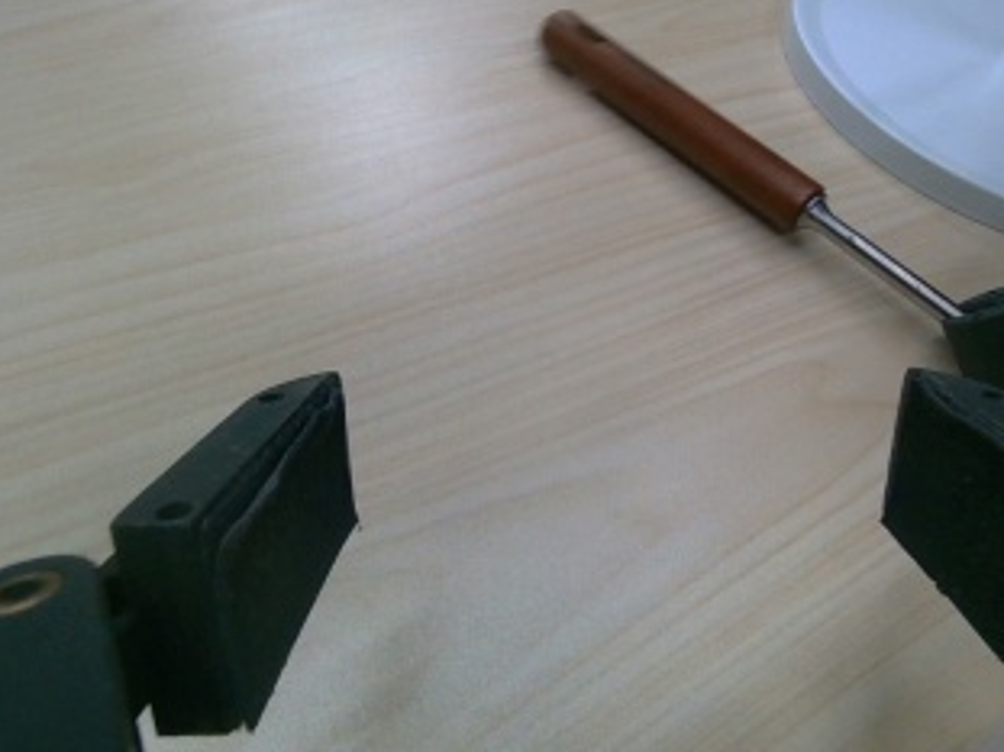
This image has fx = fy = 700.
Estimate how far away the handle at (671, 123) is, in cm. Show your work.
Actual size ~ 1.7 cm
Edge pixels: (661, 139), (691, 97)
Apparent size = sqrt((691 - 661)**2 + (139 - 97)**2) = 52 px
Depth = focal length * actual size / apparent size = 700 * 1.7 / 52 = 22.9 cm
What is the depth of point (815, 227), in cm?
21.8
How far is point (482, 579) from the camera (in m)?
0.154
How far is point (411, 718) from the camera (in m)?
0.136
